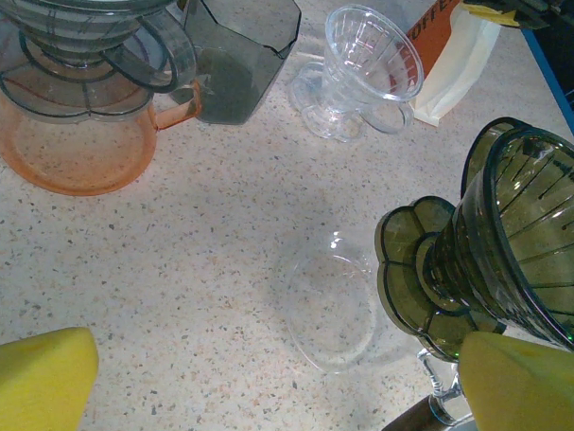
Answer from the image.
Pushing the orange server near [73, 150] leftward: does that bring it nearer the image centre? Format: JSON
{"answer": "no"}
Seen from the camera, to align the gripper with the orange server near [73, 150], should I move the gripper left or right? Format: JSON
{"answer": "left"}
